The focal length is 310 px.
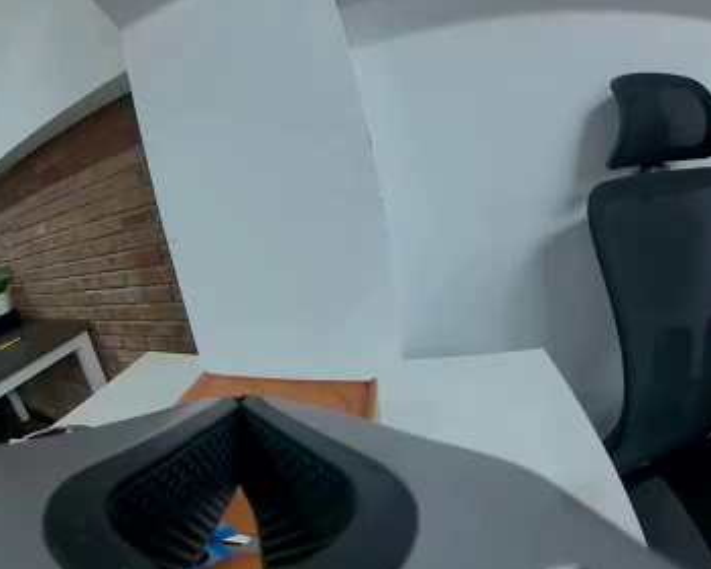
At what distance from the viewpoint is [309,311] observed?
531 mm

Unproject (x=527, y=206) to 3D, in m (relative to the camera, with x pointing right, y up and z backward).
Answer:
(0.351, 0.145, -0.614)

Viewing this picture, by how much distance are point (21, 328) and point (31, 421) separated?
1.102 meters

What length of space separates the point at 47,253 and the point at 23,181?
0.304 meters

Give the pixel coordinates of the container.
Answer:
(289, 399)

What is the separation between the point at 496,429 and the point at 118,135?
100.9 cm

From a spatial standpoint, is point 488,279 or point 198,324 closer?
point 198,324

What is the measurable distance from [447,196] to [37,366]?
4.094 feet

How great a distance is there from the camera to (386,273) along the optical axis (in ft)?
1.624

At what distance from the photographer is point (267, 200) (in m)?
0.465

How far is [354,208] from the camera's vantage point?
1.518 ft

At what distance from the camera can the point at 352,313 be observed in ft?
1.722

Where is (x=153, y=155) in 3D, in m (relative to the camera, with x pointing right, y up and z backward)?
(-0.357, 0.238, -0.444)

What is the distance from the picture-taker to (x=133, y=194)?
66.2 cm

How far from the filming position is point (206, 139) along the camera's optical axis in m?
0.431

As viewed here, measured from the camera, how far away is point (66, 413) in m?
1.092

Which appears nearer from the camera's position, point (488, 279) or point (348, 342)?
point (348, 342)
